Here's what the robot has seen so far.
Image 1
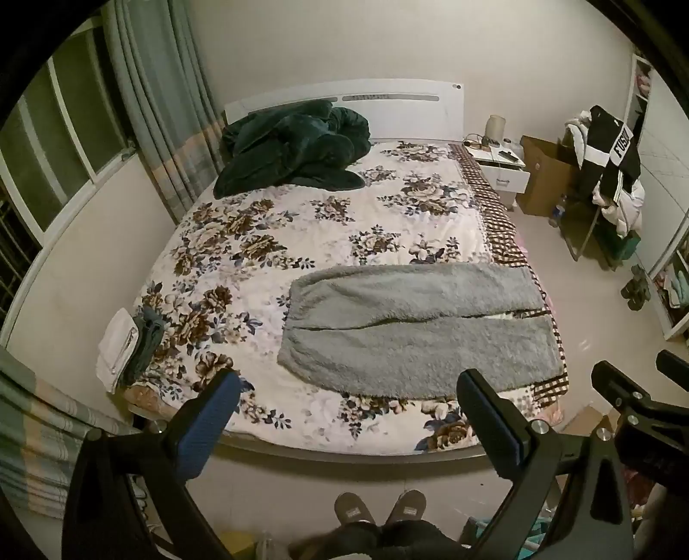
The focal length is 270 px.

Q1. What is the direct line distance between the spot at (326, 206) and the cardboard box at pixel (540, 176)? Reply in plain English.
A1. Roughly 1.95 m.

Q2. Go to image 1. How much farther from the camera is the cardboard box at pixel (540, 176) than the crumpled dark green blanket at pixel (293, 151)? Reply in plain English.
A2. Something like 0.25 m.

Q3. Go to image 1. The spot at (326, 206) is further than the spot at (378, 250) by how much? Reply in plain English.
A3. Around 0.25 m, I think.

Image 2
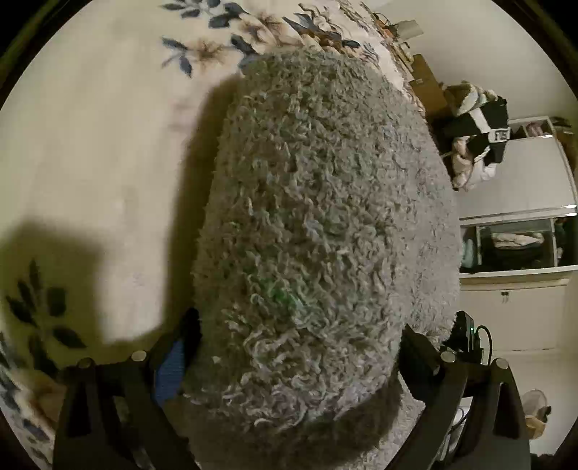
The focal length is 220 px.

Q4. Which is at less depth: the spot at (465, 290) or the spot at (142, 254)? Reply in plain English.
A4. Should be the spot at (142, 254).

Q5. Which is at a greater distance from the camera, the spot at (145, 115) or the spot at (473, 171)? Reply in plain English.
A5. The spot at (473, 171) is the more distant one.

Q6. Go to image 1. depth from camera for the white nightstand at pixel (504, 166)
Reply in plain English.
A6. Estimated at 1.79 m.

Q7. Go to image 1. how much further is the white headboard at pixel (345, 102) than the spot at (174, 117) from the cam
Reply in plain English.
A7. Just about 0.50 m.

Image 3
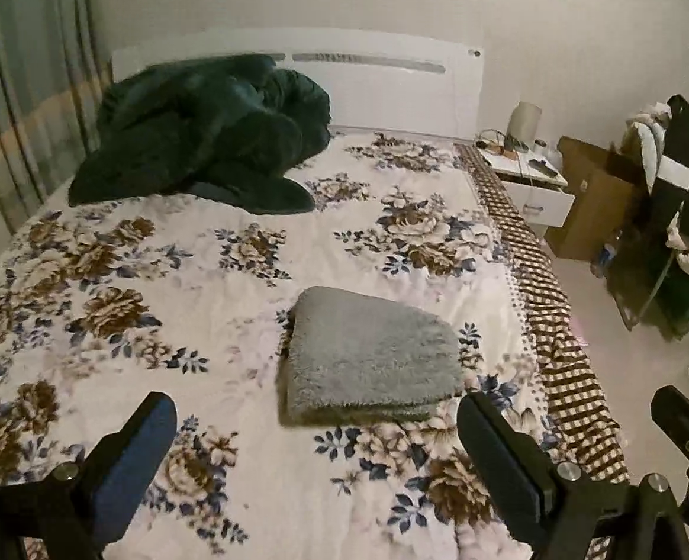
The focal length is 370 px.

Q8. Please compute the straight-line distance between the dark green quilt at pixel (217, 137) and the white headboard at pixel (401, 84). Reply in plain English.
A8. Somewhere around 0.92 m.

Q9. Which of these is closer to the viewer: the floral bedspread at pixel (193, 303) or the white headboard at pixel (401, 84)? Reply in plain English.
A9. The floral bedspread is closer to the camera.

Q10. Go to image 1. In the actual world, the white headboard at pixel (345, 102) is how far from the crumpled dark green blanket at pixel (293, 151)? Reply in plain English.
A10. About 0.90 m.

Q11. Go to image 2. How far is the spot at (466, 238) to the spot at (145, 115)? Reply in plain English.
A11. 2.84 m or so.

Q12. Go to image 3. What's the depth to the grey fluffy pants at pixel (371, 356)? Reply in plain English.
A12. Approximately 0.65 m.

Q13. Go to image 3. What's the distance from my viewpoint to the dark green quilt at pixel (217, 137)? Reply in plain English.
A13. Depth: 1.20 m.

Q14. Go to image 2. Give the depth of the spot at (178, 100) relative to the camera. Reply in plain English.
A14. Looks like 0.09 m.

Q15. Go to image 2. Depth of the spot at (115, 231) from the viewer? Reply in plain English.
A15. The spot at (115, 231) sits about 0.08 m away.

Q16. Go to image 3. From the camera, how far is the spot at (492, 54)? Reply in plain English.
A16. Roughly 1.47 m.

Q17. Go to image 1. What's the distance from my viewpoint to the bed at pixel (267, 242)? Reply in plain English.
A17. Depth: 1.31 m.

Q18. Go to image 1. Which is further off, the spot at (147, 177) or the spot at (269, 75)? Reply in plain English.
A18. The spot at (269, 75) sits farther back.

